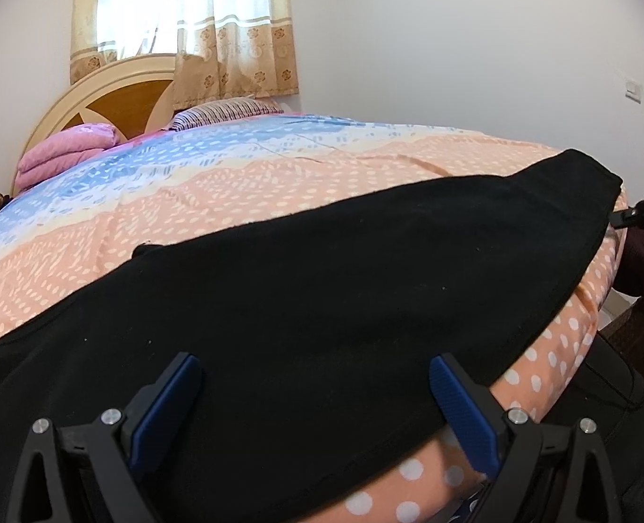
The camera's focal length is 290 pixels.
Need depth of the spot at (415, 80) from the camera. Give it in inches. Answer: 58.2
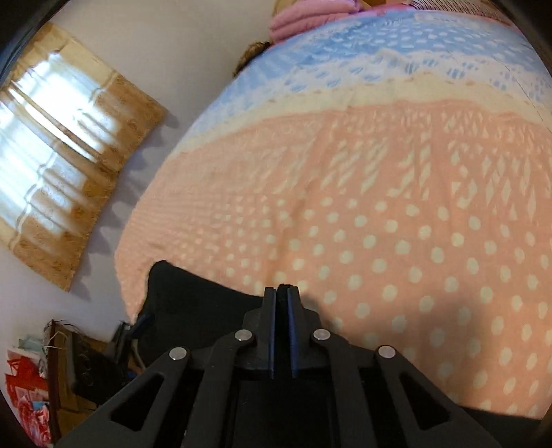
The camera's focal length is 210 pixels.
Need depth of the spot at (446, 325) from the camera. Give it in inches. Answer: 3.3
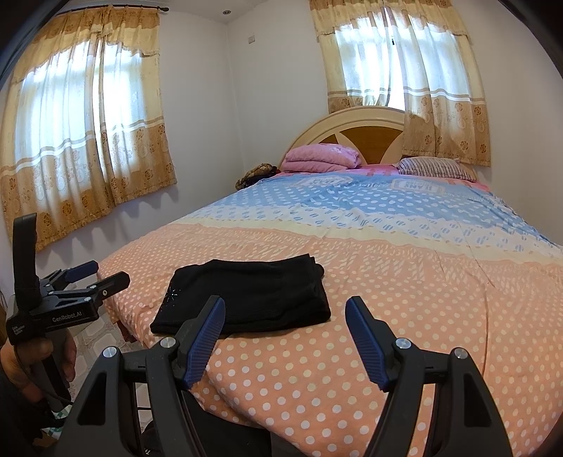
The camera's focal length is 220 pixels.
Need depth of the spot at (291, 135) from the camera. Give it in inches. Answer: 78.2
